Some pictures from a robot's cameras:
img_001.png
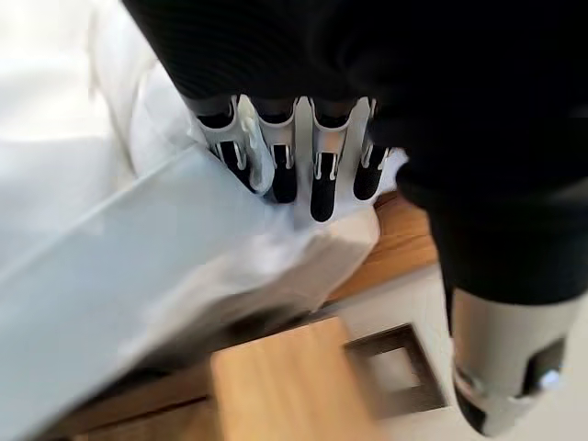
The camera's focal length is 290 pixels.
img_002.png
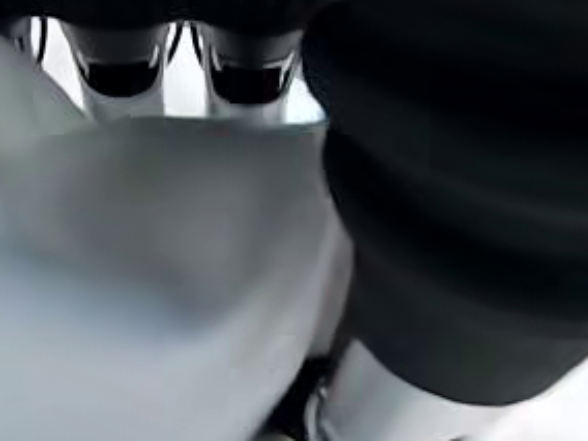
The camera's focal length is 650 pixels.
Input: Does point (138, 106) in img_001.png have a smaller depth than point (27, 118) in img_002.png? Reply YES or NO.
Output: NO.
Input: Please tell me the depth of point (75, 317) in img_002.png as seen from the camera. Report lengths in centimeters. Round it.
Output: Approx. 8 cm.
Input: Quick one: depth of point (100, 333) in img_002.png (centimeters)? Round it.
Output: Approx. 8 cm.
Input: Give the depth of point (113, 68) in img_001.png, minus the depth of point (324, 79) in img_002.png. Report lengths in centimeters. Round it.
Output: 9 cm.
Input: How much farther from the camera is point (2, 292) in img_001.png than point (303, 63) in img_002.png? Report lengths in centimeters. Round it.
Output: 5 cm.
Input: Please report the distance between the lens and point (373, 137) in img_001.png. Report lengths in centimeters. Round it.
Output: Approx. 7 cm.
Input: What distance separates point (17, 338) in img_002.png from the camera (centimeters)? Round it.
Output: Approx. 7 cm.
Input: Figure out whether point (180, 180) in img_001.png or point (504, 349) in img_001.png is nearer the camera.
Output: Point (504, 349) in img_001.png.
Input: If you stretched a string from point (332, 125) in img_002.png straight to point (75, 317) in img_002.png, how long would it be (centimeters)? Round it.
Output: Approx. 4 cm.
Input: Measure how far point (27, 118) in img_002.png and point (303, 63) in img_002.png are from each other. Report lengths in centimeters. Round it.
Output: Approx. 4 cm.
